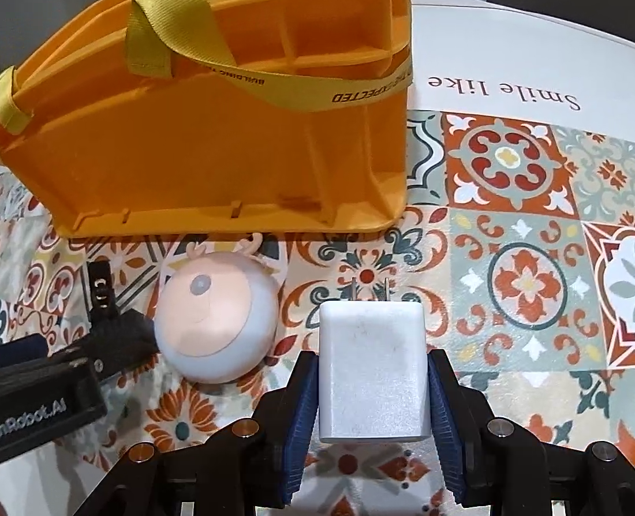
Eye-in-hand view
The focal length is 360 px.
Which is closest to the camera between the white plug charger @ <372, 371> and the orange divided caddy @ <251, 128>?
A) the orange divided caddy
B) the white plug charger
B)
Which is closest to the camera between the spot at <166, 296> and the spot at <497, 430>?
A) the spot at <497, 430>
B) the spot at <166, 296>
A)
Which is closest to the camera between the spot at <583, 388> and the spot at <516, 288>?
A) the spot at <516, 288>
B) the spot at <583, 388>
B)
Which is closest to the camera between the spot at <611, 316> and the spot at <94, 307>?
A) the spot at <94, 307>
B) the spot at <611, 316>
B)
Determine whether the spot at <499, 295> is positioned at a distance of less than 30 centimeters from the camera.
A) Yes
B) No
A)
